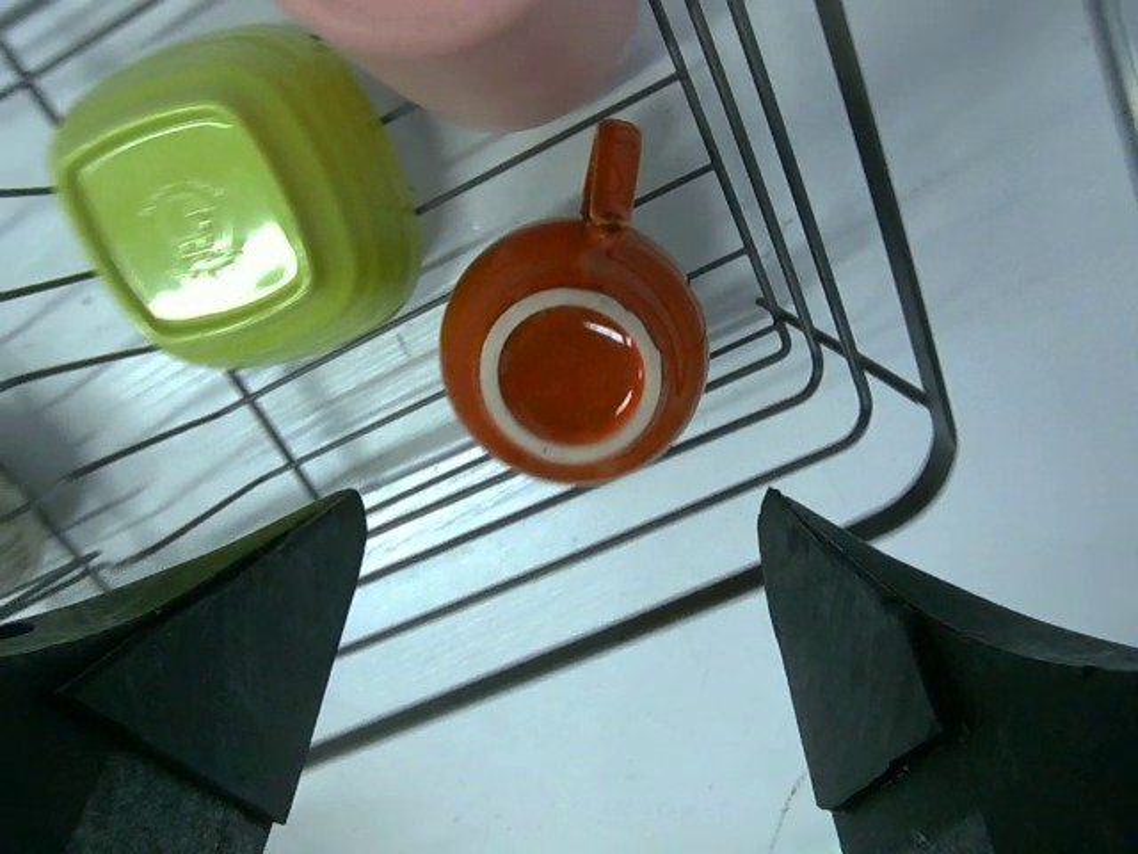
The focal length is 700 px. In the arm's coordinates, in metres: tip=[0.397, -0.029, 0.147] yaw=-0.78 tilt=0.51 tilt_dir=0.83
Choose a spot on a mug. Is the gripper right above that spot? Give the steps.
Mug: at (575, 333)
Where the gripper would land: (569, 421)
Gap right in the picture ≈ 0.002 m
Gap up in the picture ≈ 0.025 m
Picture right, in the arm's axes = (cos(yaw), sin(yaw)) = (cos(-0.78), sin(-0.78)) = (0.711, -0.703)
Picture up, in the arm's axes = (-sin(yaw), cos(yaw)) = (0.703, 0.711)
Move = gap right × picture right + gap up × picture up = 0.002 × (0.711, -0.703) + 0.025 × (0.703, 0.711) = (0.019, 0.016) m
Target = tip + move = (0.397, -0.029) + (0.019, 0.016) = (0.416, -0.013) m
Distance to move = √(0.019² + 0.016²) = 0.025 m
Lined up (within 0.02 m)? 0.025 ≥ 0.02, so no
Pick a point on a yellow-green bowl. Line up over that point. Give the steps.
Yellow-green bowl: at (232, 178)
Where the gripper would land: (569, 421)
Gap right in the picture ≈ -0.091 m
Gap up in the picture ≈ 0.065 m
Picture right, in the arm's axes = (cos(yaw), sin(yaw)) = (cos(-0.78), sin(-0.78)) = (0.711, -0.703)
Picture up, in the arm's axes = (-sin(yaw), cos(yaw)) = (0.703, 0.711)
Move = gap right × picture right + gap up × picture up = -0.091 × (0.711, -0.703) + 0.065 × (0.703, 0.711) = (-0.019, 0.110) m
Target = tip + move = (0.397, -0.029) + (-0.019, 0.110) = (0.378, 0.081) m
Distance to move = √((-0.019)² + 0.110²) = 0.112 m
Already lined up (within 0.02 m)? 0.112 ≥ 0.02, so no
